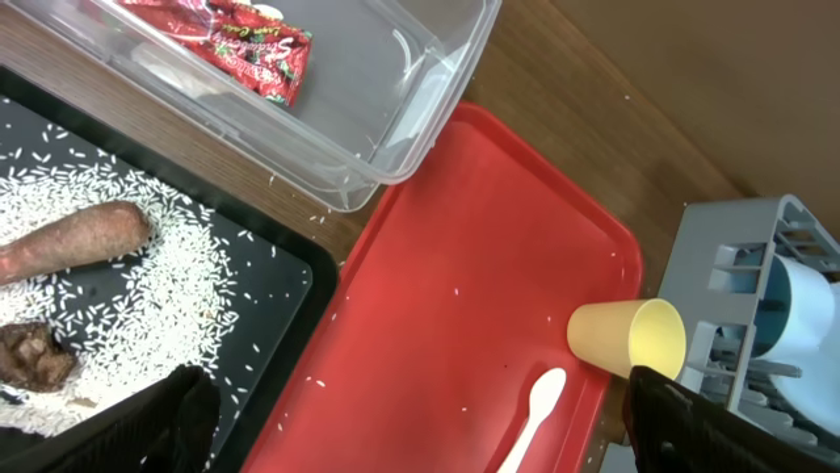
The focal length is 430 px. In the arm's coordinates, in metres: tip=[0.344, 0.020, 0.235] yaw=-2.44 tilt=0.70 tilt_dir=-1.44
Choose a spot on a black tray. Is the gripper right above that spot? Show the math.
Black tray: pixel (276, 323)
Spot straight below the gripper: (280, 317)
Error right in the picture ≈ -0.002 m
Error up in the picture ≈ -0.004 m
Picture right, in the arm's axes = (cos(yaw), sin(yaw)) = (cos(-2.44), sin(-2.44)) = (-0.764, -0.645)
Picture up, in the arm's axes = (-sin(yaw), cos(yaw)) = (0.645, -0.764)
Move = error right * picture right + error up * picture up = -0.002 * (-0.764, -0.645) + (-0.004) * (0.645, -0.764) = (-0.001, 0.004) m
New position = tip + move = (0.344, 0.020) + (-0.001, 0.004) = (0.343, 0.024) m
Length of the move = sqrt((-0.001)^2 + 0.004^2) = 0.004 m
Lined up (within 0.02 m)? 0.004 < 0.02, so yes
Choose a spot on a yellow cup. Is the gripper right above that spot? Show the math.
Yellow cup: pixel (625, 334)
Spot straight below the gripper: (280, 317)
Error right in the picture ≈ 0.272 m
Error up in the picture ≈ -0.015 m
Picture right, in the arm's axes = (cos(yaw), sin(yaw)) = (cos(-2.44), sin(-2.44)) = (-0.764, -0.645)
Picture up, in the arm's axes = (-sin(yaw), cos(yaw)) = (0.645, -0.764)
Move = error right * picture right + error up * picture up = 0.272 * (-0.764, -0.645) + (-0.015) * (0.645, -0.764) = (-0.217, -0.164) m
New position = tip + move = (0.344, 0.020) + (-0.217, -0.164) = (0.127, -0.144) m
Length of the move = sqrt((-0.217)^2 + (-0.164)^2) = 0.272 m
Lined up (within 0.02 m)? 0.272 >= 0.02, so no
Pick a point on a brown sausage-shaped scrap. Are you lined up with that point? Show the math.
Brown sausage-shaped scrap: pixel (106, 230)
Spot straight below the gripper: (280, 317)
Error right in the picture ≈ -0.105 m
Error up in the picture ≈ 0.054 m
Picture right, in the arm's axes = (cos(yaw), sin(yaw)) = (cos(-2.44), sin(-2.44)) = (-0.764, -0.645)
Picture up, in the arm's axes = (-sin(yaw), cos(yaw)) = (0.645, -0.764)
Move = error right * picture right + error up * picture up = -0.105 * (-0.764, -0.645) + 0.054 * (0.645, -0.764) = (0.115, 0.026) m
New position = tip + move = (0.344, 0.020) + (0.115, 0.026) = (0.459, 0.046) m
Length of the move = sqrt(0.115^2 + 0.026^2) = 0.118 m
Lined up (within 0.02 m)? 0.118 >= 0.02, so no
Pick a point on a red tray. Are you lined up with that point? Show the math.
Red tray: pixel (491, 248)
Spot straight below the gripper: (280, 317)
Error right in the picture ≈ 0.187 m
Error up in the picture ≈ 0.060 m
Picture right, in the arm's axes = (cos(yaw), sin(yaw)) = (cos(-2.44), sin(-2.44)) = (-0.764, -0.645)
Picture up, in the arm's axes = (-sin(yaw), cos(yaw)) = (0.645, -0.764)
Move = error right * picture right + error up * picture up = 0.187 * (-0.764, -0.645) + 0.060 * (0.645, -0.764) = (-0.104, -0.166) m
New position = tip + move = (0.344, 0.020) + (-0.104, -0.166) = (0.240, -0.146) m
Length of the move = sqrt((-0.104)^2 + (-0.166)^2) = 0.196 m
Lined up (within 0.02 m)? 0.196 >= 0.02, so no
